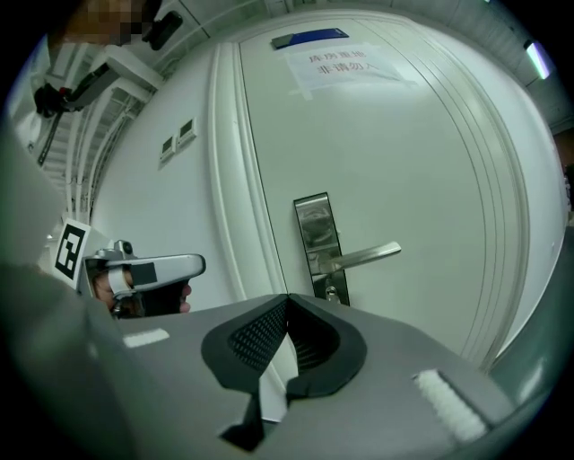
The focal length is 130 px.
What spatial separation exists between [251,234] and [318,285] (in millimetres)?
173

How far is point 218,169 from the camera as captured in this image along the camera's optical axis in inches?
10.93

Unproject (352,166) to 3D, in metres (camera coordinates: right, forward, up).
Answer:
(0.121, 0.235, 0.119)

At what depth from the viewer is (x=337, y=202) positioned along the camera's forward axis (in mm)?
246

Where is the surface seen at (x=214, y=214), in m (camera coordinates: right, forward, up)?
(-0.181, 0.306, 0.035)

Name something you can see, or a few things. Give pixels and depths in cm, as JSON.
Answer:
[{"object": "lock plate", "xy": [318, 242], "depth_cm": 25.5}, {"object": "small key", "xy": [332, 292], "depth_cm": 25.5}]

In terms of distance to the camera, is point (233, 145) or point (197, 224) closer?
point (233, 145)

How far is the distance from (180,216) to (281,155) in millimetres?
335

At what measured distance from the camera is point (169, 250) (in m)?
0.361

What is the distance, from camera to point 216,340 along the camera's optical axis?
4.5cm

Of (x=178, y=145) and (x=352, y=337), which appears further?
(x=178, y=145)

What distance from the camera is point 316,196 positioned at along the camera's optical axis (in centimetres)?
25.4

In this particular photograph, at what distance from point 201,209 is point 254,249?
0.186m

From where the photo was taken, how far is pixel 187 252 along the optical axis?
0.338 metres

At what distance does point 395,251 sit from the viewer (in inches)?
7.08

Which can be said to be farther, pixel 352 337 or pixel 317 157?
pixel 317 157

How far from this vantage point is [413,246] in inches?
8.40

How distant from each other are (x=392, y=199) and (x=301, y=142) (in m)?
0.215
